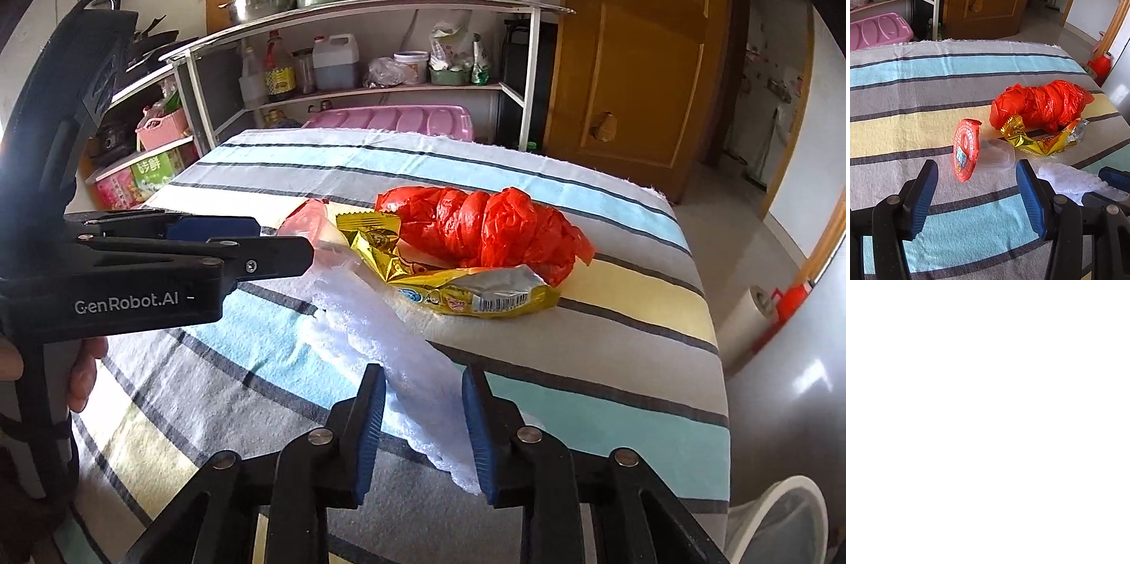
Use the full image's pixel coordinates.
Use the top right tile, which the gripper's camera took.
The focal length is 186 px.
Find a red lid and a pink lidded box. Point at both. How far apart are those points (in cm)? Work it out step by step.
Red lid: pixel (968, 155), depth ≈ 12.7 cm
Pink lidded box: pixel (860, 37), depth ≈ 62.3 cm
Offset in the image plane ≈ 61.4 cm
Depth offset = 62.3 − 12.7 = 49.6 cm
Straight-line distance = √(offset in the image plane² + depth offset²) = √(61.4² + 49.6²) = 78.9 cm
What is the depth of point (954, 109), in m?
0.197
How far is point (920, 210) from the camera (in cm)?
7.7
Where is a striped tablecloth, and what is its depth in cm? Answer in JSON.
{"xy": [860, 121], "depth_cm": 16.5}
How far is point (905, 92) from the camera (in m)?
0.201
